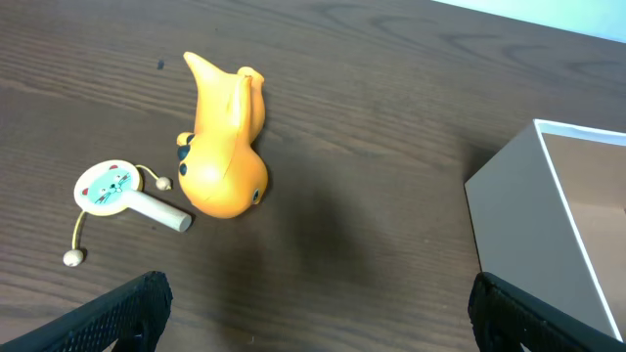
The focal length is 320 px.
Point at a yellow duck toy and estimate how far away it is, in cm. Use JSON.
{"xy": [222, 171], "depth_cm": 22.5}
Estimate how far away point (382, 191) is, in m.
0.309
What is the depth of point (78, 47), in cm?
35.0
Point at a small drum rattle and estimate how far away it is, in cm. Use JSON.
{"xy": [110, 185], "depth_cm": 26.3}
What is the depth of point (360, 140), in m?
0.338
